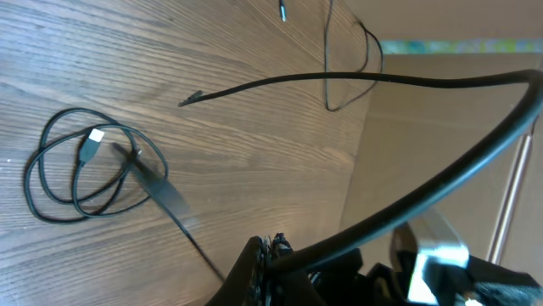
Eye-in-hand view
Q1. How far away from the viewer does the surface at (141, 159) sit in cm?
A1. Close to 39.5 cm.

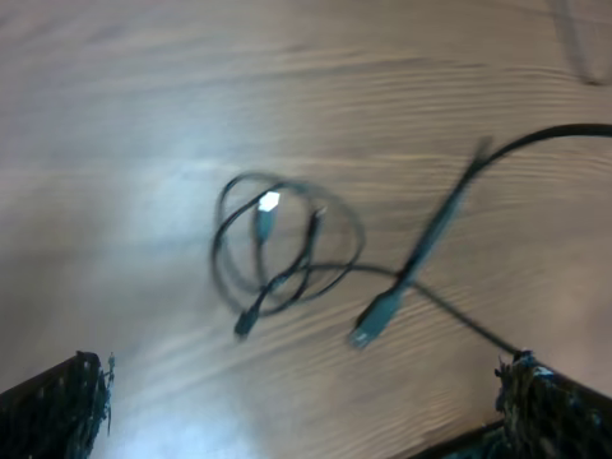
Q2. How far away from the viewer does the surface at (270, 251) sit in cm?
A2. Close to 42.6 cm.

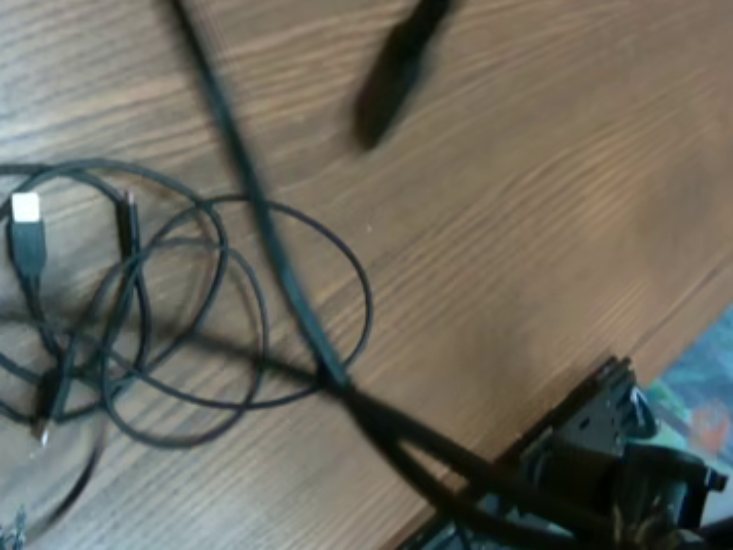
Q3. How far away from the viewer does the surface at (557, 331) sit in cm?
A3. Close to 59.9 cm.

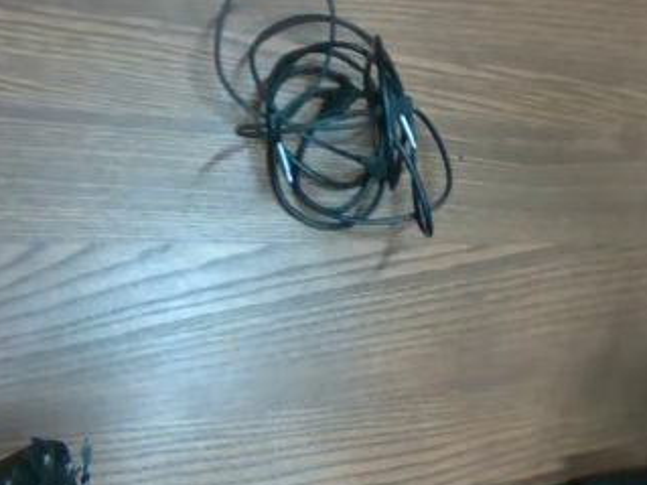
Q4. How far away from the viewer does the surface at (309, 305) sit in cm?
A4. Close to 49.5 cm.

